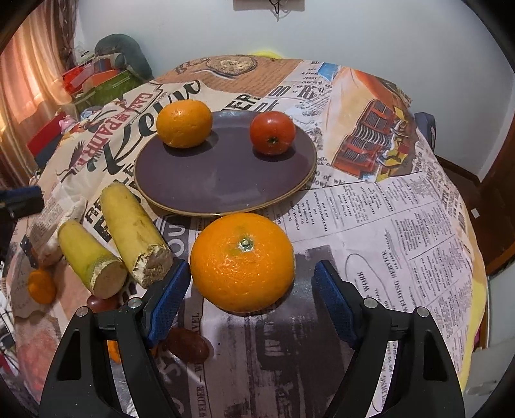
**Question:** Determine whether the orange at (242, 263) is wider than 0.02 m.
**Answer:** yep

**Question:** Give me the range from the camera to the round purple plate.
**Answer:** roughly 0.190 m

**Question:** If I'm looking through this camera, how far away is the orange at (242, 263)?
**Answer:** roughly 0.098 m

